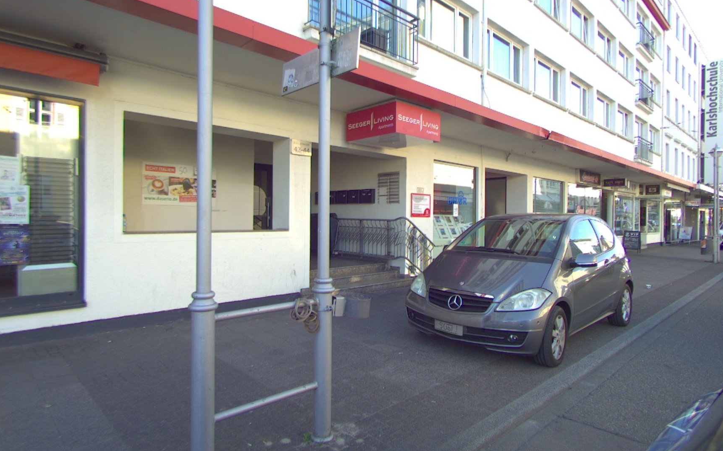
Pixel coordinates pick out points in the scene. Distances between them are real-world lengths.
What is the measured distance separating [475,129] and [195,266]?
6669 millimetres

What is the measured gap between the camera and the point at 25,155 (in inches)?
181

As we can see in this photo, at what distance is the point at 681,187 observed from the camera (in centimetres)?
2553

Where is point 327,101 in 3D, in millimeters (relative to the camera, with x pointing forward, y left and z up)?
(2756, 226, 793)

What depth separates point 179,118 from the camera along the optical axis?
5731 millimetres

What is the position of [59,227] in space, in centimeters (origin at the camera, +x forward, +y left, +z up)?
(486, 361, -3)

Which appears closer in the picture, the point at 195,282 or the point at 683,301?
the point at 195,282

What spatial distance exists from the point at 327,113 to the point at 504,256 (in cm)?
298

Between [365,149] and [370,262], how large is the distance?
234 centimetres

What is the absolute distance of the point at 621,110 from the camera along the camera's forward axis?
67.2 ft

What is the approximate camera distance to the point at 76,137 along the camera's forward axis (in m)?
4.93

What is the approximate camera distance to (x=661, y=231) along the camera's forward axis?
83.5 ft

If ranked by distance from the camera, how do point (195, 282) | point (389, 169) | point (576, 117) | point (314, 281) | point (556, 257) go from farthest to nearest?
point (576, 117), point (389, 169), point (314, 281), point (195, 282), point (556, 257)

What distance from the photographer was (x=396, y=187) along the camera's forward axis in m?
9.28

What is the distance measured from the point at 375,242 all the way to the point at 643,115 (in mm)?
20784

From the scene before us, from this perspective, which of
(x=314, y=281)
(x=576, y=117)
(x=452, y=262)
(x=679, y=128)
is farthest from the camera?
(x=679, y=128)

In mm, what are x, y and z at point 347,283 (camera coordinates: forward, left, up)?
(8044, 276, -1066)

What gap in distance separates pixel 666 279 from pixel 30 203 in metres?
13.1

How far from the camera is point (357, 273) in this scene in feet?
27.4

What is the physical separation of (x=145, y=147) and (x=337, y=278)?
163 inches

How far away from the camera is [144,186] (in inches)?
283

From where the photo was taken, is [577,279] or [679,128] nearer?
[577,279]
